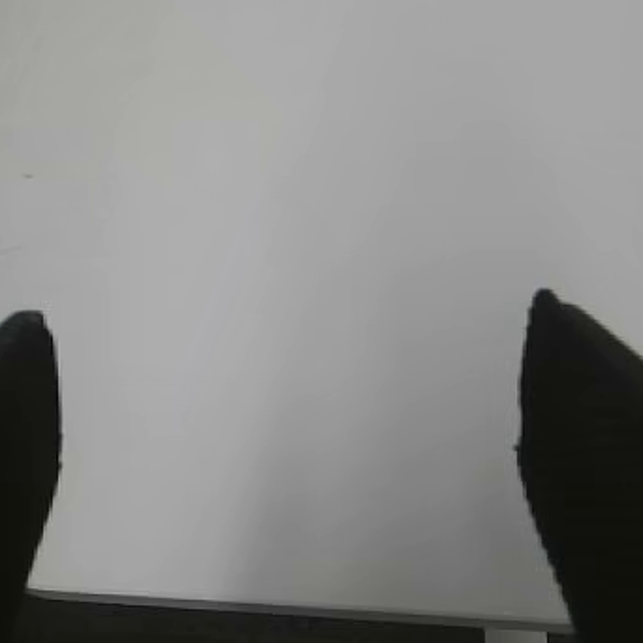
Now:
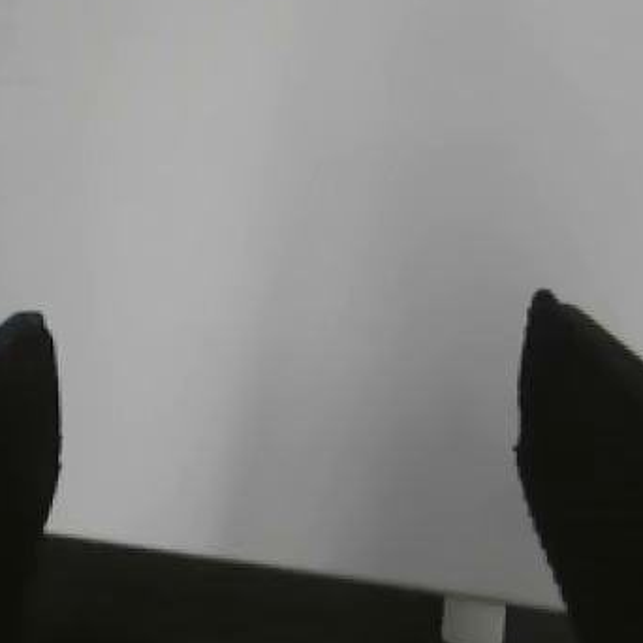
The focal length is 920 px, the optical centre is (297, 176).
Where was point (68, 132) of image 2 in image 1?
[77, 219]
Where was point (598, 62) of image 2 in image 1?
[571, 105]
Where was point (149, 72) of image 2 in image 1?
[149, 157]
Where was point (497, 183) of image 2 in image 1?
[488, 224]
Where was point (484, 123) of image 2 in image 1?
[469, 170]
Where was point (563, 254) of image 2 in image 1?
[559, 284]
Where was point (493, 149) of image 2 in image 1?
[480, 193]
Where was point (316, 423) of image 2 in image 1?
[337, 469]
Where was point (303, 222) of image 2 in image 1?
[306, 279]
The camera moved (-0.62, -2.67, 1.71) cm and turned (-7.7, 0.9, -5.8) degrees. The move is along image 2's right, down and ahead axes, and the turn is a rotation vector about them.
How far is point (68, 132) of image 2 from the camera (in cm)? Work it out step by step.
In image 1: (77, 219)
Lens distortion: small
With the camera's turn undone = (77, 219) rotated by (7.7, -0.9, 5.8) degrees = (64, 72)
Parallax in y = 72 - 132 = -60 px
Pixels from centre = 72 - 176 = -104 px
Depth = (focal length * move down - pixels from centre * move ahead) / parallax = (920 * (-2.67) - (-104) * 1.71) / (-60) = (-2456.4 - (-177.84)) / (-60) = -2278.56 / (-60) = 38.0 cm
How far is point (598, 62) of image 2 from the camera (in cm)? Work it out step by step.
In image 1: (571, 105)
Lens distortion: small
With the camera's turn undone = (571, 105) rotated by (7.7, -0.9, 5.8) degrees = (572, 7)
Parallax in y = 7 - 62 = -55 px
Pixels from centre = 7 - 176 = -169 px
Depth = (focal length * move down - pixels from centre * move ahead) / parallax = (920 * (-2.67) - (-169) * 1.71) / (-55) = (-2456.4 - (-288.99)) / (-55) = -2167.41 / (-55) = 39.4 cm
